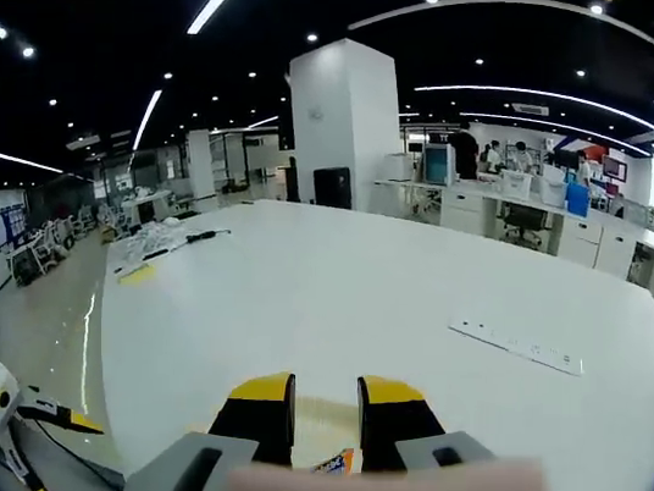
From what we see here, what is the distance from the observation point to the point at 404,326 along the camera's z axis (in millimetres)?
447

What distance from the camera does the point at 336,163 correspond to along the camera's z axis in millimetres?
3007

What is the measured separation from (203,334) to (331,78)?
309.4 cm

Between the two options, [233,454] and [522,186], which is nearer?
[233,454]

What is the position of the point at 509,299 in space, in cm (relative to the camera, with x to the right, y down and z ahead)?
(42.2, 11.9, 47.9)

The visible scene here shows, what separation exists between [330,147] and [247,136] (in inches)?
153.87

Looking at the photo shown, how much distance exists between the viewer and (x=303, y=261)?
75.7cm

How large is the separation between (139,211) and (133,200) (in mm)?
291

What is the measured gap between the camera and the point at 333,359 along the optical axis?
381mm

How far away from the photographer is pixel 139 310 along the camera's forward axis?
519 mm

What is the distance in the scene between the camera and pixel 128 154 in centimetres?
511.6

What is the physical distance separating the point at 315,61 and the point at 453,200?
2.378 metres

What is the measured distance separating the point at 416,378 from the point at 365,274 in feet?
1.164

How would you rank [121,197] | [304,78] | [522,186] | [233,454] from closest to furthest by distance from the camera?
[233,454]
[522,186]
[304,78]
[121,197]

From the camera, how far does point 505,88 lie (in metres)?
3.198

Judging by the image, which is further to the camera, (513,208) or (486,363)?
(513,208)

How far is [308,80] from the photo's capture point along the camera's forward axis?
9.366ft

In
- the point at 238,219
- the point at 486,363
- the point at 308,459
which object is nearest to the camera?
the point at 308,459

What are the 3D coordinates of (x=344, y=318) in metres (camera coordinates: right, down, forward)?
(0.034, 0.141, 0.487)

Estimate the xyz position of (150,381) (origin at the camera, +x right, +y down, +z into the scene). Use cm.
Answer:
(-29.8, 22.3, 31.4)

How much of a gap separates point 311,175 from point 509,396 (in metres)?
3.345

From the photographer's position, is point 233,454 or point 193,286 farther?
point 193,286

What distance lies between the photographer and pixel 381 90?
2.878m
